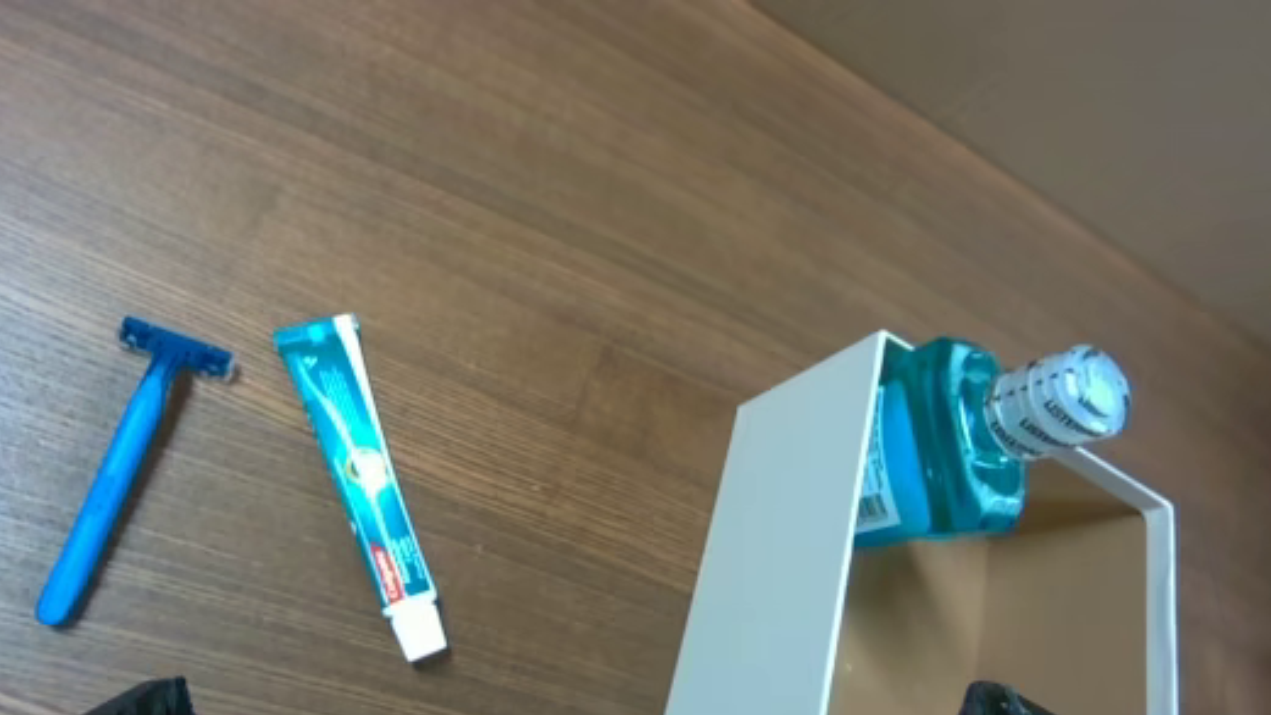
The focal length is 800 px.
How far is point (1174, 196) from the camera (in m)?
0.559
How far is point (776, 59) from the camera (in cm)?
50.7
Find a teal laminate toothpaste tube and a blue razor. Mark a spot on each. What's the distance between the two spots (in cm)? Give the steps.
Teal laminate toothpaste tube: at (318, 345), depth ≈ 32.3 cm
Blue razor: at (176, 352), depth ≈ 29.7 cm
Gap across the image ≈ 4.6 cm
Depth gap = 32.3 − 29.7 = 2.6 cm
Straight-line distance = √(gap across the image² + depth gap²) = √(4.6² + 2.6²) = 5.3 cm
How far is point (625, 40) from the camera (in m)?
0.457
